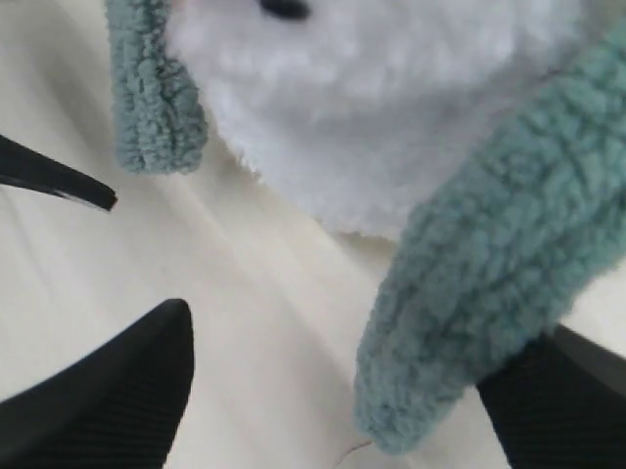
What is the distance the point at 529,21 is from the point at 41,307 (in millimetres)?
264

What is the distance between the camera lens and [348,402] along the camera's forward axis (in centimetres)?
20.0

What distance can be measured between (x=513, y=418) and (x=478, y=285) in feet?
0.110

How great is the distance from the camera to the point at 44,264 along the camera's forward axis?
0.262m

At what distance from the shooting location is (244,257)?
226 mm

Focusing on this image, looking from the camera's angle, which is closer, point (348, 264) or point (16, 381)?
point (348, 264)

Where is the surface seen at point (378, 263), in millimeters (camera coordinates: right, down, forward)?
(28, 21, 206)

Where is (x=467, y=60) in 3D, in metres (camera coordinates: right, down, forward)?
(0.028, -0.028, 0.089)

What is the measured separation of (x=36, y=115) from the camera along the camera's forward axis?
282mm

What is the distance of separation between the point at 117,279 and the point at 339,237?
118mm

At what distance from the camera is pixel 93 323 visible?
0.246m

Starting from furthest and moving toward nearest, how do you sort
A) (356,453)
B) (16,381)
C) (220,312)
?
(16,381), (220,312), (356,453)

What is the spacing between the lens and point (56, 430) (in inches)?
2.44

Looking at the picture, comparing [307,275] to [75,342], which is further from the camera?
[75,342]

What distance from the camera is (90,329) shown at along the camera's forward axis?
24.6cm

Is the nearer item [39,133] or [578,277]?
[578,277]

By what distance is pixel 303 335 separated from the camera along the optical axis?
0.692 feet

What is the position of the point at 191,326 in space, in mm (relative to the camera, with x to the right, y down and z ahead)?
(-29, 27, 118)

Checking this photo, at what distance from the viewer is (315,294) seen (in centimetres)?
21.2

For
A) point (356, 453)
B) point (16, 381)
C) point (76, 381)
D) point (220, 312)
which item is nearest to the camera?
point (76, 381)

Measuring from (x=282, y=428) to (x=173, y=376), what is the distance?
4.65 inches

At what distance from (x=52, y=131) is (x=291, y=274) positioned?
168 millimetres

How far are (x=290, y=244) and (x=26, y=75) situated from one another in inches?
7.90
